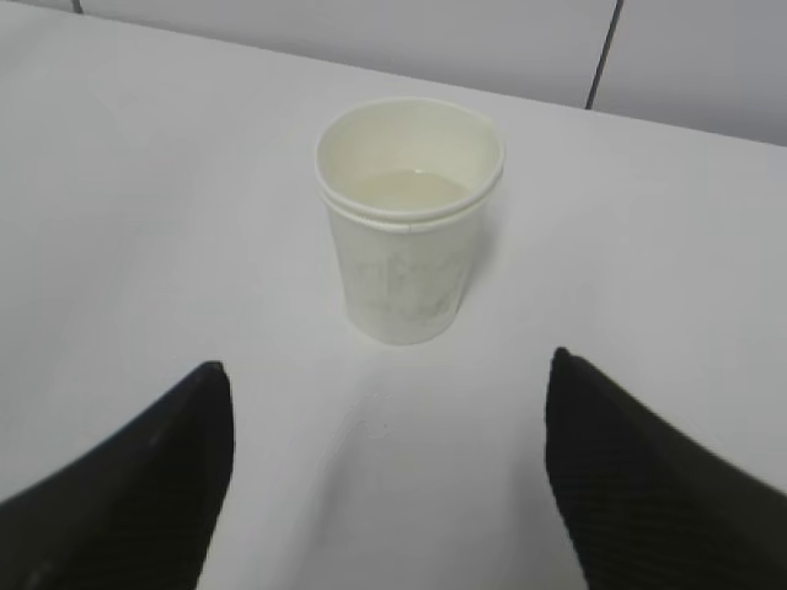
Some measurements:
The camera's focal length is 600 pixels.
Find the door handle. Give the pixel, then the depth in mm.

This photo doesn't show any door handle.

